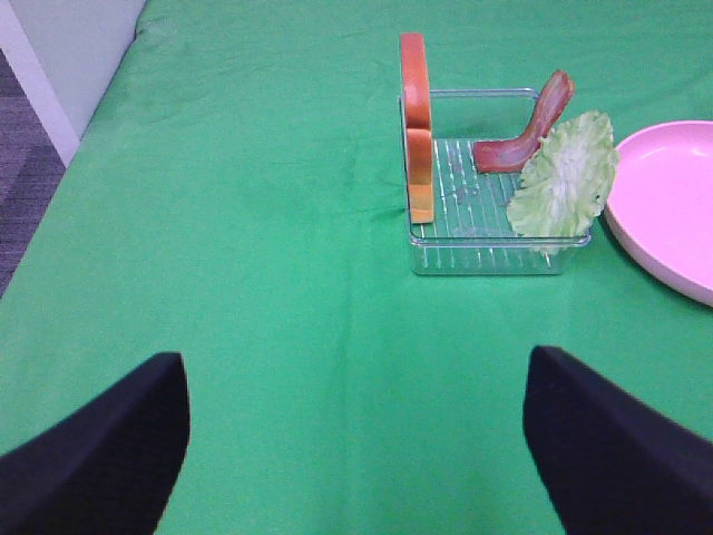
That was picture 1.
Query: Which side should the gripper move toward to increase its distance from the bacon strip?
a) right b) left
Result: b
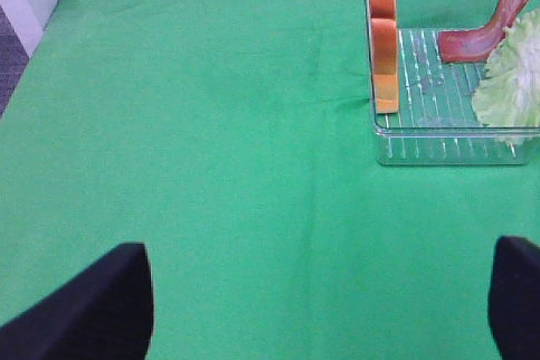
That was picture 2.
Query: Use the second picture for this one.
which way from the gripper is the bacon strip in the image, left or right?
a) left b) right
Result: b
